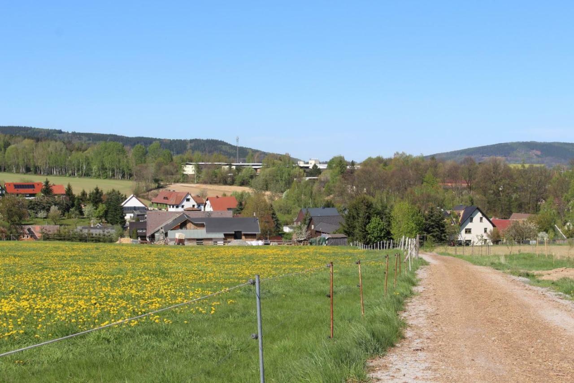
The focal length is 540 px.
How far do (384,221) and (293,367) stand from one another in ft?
235

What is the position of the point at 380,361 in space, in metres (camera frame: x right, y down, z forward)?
(1.74, 3.14, 10.05)

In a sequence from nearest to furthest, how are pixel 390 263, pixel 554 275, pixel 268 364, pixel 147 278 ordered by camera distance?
pixel 268 364 < pixel 147 278 < pixel 554 275 < pixel 390 263

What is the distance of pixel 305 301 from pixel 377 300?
274 cm

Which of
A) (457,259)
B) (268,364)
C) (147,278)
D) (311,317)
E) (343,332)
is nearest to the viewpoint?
(268,364)

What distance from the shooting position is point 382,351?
1065 centimetres

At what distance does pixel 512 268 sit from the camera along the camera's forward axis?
32250 mm

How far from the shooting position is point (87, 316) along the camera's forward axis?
1411cm

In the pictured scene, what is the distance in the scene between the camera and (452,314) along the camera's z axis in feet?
49.3

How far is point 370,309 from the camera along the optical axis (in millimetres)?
14531

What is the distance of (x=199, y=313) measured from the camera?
15.1 metres

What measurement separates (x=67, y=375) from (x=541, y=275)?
82.5 feet

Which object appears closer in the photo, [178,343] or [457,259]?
[178,343]

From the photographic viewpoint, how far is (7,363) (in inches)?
384

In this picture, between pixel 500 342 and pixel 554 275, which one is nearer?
pixel 500 342

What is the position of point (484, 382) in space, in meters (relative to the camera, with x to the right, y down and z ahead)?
(3.06, 2.96, 8.41)

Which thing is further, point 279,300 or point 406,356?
point 279,300

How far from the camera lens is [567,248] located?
6059 centimetres

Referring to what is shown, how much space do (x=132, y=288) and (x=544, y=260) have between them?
32222mm

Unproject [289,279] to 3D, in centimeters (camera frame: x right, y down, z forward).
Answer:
(11, 391, 2414)

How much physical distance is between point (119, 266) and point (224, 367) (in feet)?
76.0

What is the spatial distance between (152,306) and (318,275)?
11.5 m

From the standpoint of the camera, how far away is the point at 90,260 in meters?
36.1
